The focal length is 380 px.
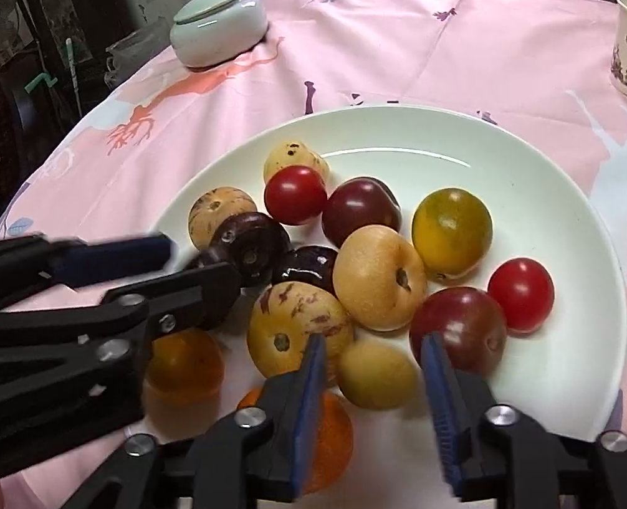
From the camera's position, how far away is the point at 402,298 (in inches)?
6.07

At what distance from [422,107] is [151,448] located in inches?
9.03

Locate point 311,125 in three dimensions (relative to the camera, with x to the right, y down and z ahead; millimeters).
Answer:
(-3, -85, 245)

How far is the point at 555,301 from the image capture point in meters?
0.151

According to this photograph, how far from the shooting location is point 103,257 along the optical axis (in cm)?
15.1

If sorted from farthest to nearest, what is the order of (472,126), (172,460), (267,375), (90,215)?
1. (90,215)
2. (472,126)
3. (267,375)
4. (172,460)

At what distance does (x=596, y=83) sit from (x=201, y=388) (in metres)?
0.377

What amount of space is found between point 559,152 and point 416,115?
103mm

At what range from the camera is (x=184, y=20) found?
16.31 inches

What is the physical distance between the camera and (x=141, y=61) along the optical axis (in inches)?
37.40

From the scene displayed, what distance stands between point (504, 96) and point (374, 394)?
258 millimetres

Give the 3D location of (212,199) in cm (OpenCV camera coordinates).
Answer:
(-5.9, -3.1, 21.4)

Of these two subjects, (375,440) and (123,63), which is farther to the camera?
(123,63)

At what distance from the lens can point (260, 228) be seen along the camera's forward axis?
0.188 m

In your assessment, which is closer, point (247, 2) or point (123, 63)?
point (247, 2)

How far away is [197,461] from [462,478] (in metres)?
0.053

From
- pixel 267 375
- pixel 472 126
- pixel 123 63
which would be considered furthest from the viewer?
pixel 123 63

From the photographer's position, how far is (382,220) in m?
0.176

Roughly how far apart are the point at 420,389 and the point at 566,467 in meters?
0.099

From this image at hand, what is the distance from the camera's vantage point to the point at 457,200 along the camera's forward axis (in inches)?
6.38

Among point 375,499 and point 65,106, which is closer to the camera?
point 375,499

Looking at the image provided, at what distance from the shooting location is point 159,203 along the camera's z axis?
294 millimetres

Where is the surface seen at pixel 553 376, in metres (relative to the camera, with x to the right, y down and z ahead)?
(0.099, 0.053, 0.132)
